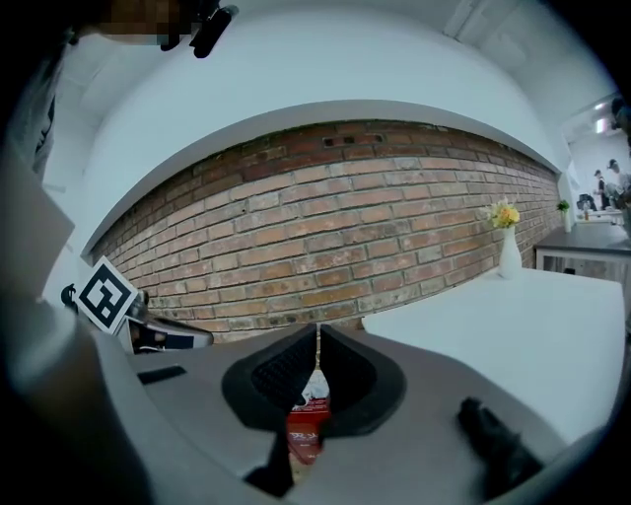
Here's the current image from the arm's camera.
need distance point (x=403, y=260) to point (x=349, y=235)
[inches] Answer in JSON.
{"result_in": 8.4}
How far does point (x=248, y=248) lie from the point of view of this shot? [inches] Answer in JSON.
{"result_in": 19.1}
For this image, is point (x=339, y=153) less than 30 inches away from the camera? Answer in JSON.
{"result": true}
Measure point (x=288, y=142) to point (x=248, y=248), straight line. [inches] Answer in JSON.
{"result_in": 16.2}
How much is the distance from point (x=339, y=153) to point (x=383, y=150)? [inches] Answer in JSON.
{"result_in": 6.6}
